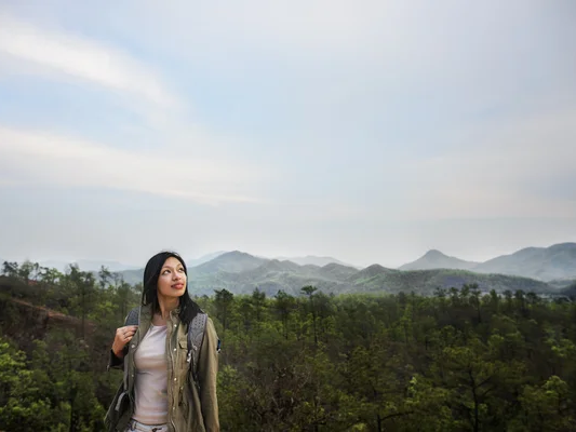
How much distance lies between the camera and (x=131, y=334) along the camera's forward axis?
2.28m

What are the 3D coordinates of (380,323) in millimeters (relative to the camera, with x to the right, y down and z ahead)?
(10486, 12240, 43548)

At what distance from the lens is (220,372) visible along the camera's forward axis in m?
26.4

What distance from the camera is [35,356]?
91.8ft

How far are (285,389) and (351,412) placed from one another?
3.91 metres

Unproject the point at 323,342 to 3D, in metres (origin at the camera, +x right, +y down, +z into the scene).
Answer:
(3.41, 12.31, 36.91)

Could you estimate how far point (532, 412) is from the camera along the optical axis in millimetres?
25435

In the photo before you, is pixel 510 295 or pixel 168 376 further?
pixel 510 295

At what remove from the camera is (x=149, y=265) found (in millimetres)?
2437

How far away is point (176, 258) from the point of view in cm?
250

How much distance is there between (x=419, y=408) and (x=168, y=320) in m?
24.0

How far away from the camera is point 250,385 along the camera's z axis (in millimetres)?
22170

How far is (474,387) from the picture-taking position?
988 inches

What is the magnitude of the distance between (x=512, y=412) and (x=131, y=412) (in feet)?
110

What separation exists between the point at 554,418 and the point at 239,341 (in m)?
24.3

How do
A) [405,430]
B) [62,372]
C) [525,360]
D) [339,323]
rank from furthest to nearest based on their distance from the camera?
1. [339,323]
2. [525,360]
3. [62,372]
4. [405,430]

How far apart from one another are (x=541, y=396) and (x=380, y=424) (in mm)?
11180

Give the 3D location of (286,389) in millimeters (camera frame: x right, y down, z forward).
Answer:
(-71, 8854, 19389)

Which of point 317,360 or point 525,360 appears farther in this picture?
point 525,360

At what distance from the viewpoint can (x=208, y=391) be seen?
226 centimetres

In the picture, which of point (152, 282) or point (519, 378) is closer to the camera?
point (152, 282)

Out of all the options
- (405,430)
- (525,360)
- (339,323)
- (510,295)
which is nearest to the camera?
(405,430)

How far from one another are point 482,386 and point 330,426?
14641 mm
